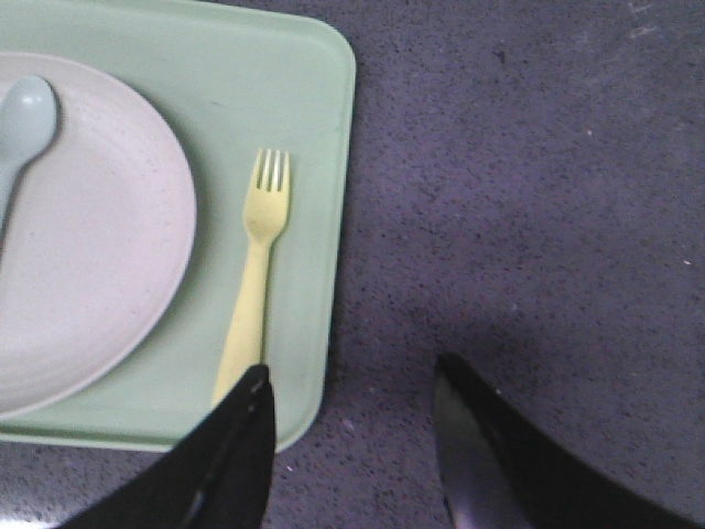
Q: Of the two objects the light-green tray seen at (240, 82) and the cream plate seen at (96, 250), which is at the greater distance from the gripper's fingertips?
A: The light-green tray.
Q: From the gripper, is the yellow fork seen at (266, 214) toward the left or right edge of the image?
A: Left.
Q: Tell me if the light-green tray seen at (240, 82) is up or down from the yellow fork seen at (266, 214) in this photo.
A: Up.
